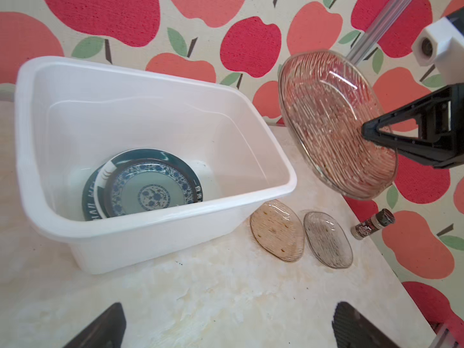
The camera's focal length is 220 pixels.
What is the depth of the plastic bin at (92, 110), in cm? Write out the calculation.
Real size ≈ 34.2 cm
Opposite edges: (18, 180), (256, 110)
Size in the image = √((256 − 18)² + (180 − 110)²) = 248 px
Distance = focal length × real size / size in the image = 220 × 34.2 / 248 = 30.3 cm
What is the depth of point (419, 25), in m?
0.584
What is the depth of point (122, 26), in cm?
42.3
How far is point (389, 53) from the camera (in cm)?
64.5
